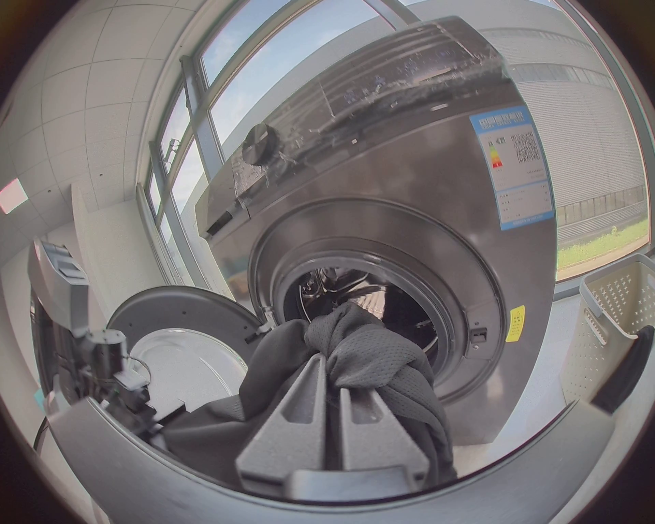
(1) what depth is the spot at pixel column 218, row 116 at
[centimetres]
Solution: I'd say 105.4 centimetres.
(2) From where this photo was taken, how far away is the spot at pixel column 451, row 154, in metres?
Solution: 0.122 metres.
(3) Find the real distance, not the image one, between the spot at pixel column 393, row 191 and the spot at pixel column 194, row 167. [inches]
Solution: I get 82.6 inches.
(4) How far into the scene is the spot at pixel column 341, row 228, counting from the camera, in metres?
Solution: Close to 0.214 metres.
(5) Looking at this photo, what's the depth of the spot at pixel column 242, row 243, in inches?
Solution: Maybe 12.1 inches.
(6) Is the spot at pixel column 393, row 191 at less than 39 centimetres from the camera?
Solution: Yes.
